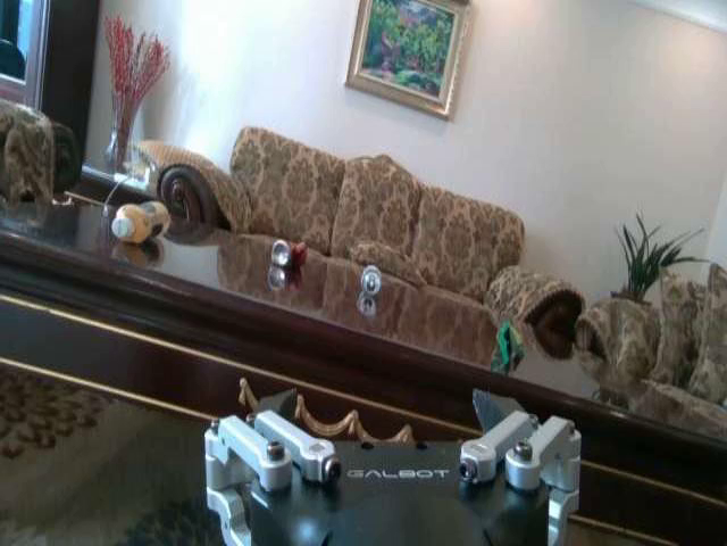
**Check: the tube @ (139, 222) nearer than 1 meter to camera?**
Yes

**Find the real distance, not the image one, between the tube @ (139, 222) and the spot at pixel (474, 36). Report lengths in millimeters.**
2637 millimeters

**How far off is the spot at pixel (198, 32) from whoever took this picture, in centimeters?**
265.8 centimeters

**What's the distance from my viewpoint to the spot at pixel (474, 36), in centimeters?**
271.2 centimeters

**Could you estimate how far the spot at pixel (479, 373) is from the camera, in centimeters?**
70.4 centimeters

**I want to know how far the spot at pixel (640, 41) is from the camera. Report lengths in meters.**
2.738 meters

